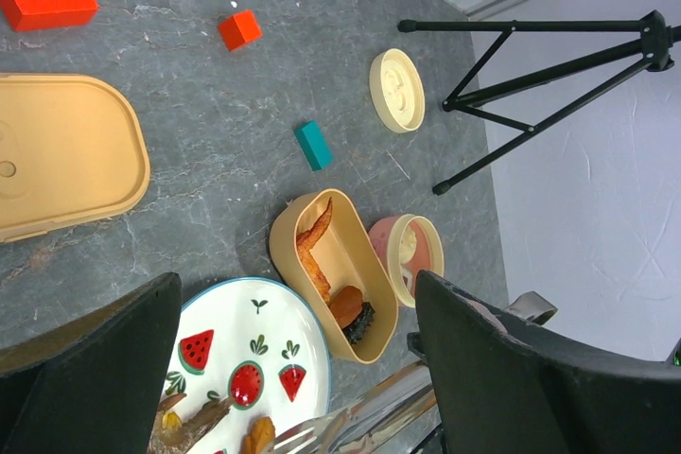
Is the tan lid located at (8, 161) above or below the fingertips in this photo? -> above
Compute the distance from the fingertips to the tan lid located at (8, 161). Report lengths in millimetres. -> 213
